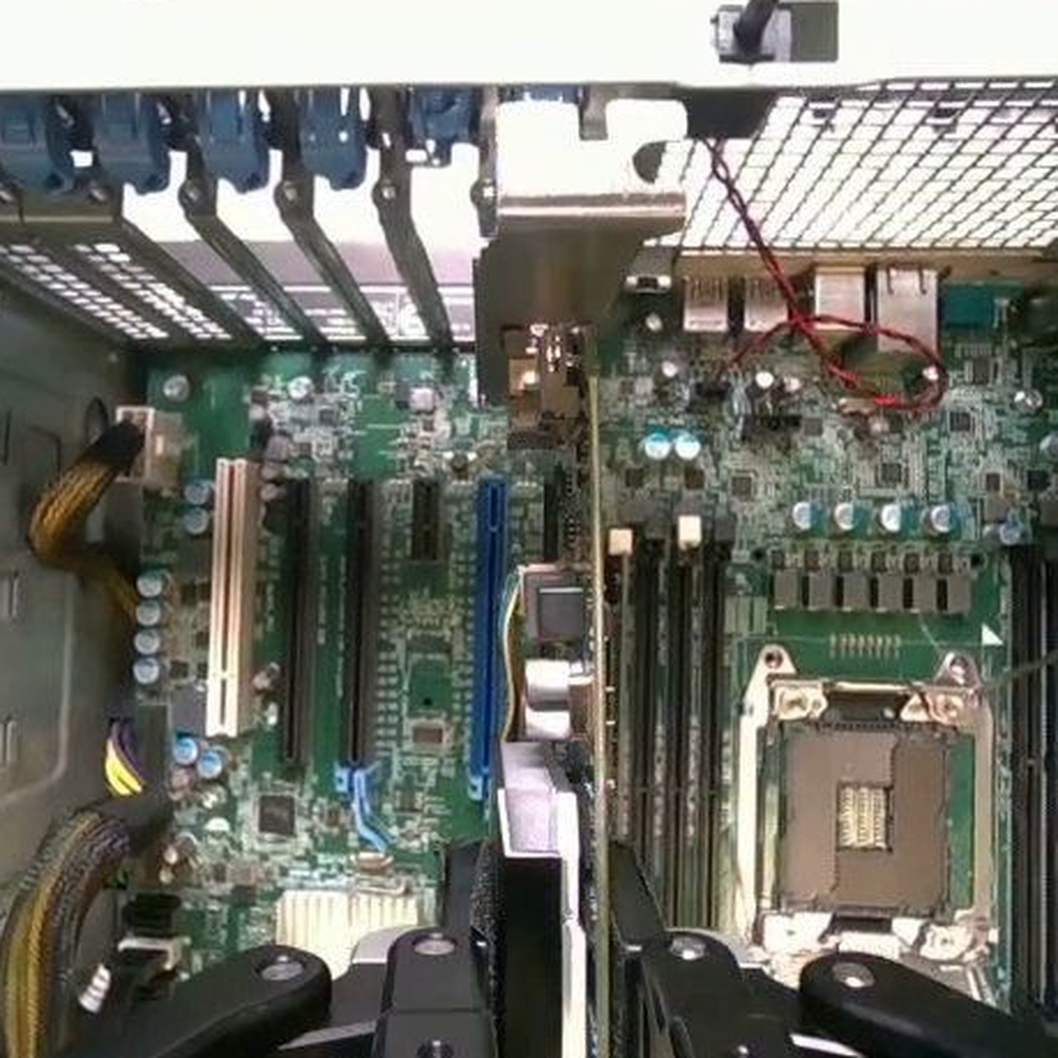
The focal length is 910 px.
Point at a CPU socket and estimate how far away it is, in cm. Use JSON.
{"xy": [874, 810], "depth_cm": 27.6}
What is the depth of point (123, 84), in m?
0.146
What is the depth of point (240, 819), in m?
0.291
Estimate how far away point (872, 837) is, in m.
0.276
